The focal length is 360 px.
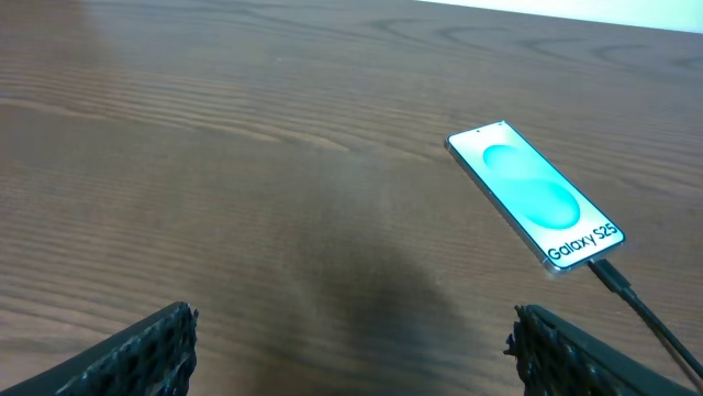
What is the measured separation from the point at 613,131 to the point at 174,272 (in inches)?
16.26

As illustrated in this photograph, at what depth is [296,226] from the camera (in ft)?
0.845

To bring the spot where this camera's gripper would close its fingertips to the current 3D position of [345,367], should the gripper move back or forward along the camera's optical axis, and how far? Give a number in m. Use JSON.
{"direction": "forward", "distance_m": 0.103}

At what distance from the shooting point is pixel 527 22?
0.509 m

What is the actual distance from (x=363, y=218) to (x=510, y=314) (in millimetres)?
116

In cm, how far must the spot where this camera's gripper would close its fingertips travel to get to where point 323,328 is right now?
12.6

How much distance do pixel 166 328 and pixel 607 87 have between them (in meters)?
0.495

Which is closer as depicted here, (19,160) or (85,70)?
(19,160)

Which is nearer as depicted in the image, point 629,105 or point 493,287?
point 493,287

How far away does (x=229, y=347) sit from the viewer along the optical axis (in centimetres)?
20.2

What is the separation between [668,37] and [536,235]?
47.9 cm

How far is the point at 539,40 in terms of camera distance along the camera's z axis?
47.5 centimetres

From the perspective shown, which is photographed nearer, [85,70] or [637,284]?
[637,284]

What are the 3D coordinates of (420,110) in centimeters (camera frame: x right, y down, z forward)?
(6.5, -8.8, 35.6)

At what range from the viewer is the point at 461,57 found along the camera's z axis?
42.9 cm

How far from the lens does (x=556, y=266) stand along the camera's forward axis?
241mm

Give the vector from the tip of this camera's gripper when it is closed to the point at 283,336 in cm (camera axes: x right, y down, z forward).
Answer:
(-4.0, 4.6, 11.2)

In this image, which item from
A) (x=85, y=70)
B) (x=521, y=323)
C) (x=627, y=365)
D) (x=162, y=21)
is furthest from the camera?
(x=162, y=21)

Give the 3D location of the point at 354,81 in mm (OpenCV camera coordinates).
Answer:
(-1, -125, 381)

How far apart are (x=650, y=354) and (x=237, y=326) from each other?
0.815ft

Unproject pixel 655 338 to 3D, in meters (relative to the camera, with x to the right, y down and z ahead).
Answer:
(0.187, 0.087, 0.220)

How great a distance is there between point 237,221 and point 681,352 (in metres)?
0.294

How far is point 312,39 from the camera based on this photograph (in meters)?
0.437

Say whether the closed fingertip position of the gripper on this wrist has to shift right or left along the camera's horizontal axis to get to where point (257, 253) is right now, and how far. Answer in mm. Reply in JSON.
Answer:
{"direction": "left", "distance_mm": 65}

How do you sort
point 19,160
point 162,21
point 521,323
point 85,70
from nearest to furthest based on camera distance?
point 521,323
point 19,160
point 85,70
point 162,21

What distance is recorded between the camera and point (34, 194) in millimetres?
262

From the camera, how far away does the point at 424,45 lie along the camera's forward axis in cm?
44.4
